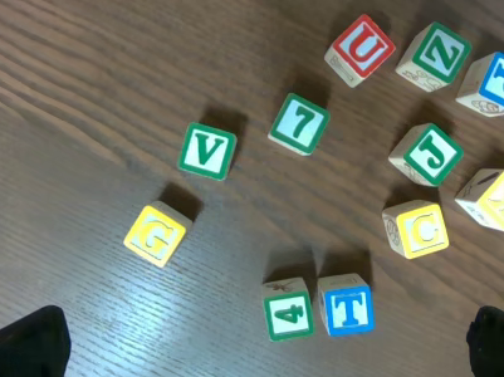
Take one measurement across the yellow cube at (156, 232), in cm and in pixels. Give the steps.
Real size: about 3.0 cm
Opposite edges: (137, 220), (177, 245)
Size in pixels = sqrt((177 - 137)^2 + (245 - 220)^2) = 47 px
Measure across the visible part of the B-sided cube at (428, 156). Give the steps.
Real size: about 3.6 cm
Opposite edges: (405, 137), (448, 173)
Size in pixels = sqrt((448 - 405)^2 + (173 - 137)^2) = 56 px
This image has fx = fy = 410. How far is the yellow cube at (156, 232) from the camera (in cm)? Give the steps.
Distance from the camera = focal length * real size / size in pixels = 410 * 3.0 / 47 = 26.2 cm
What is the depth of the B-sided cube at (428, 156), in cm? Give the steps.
Distance from the camera = focal length * real size / size in pixels = 410 * 3.6 / 56 = 26.4 cm
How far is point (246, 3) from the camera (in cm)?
28.1
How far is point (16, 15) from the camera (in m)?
0.277
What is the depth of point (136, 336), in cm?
29.2
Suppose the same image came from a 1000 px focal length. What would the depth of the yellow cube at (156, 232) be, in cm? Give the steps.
Distance from the camera = focal length * real size / size in pixels = 1000 * 3.0 / 47 = 63.8 cm
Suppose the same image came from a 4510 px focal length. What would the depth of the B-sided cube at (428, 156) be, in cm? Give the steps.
Distance from the camera = focal length * real size / size in pixels = 4510 * 3.6 / 56 = 289.9 cm
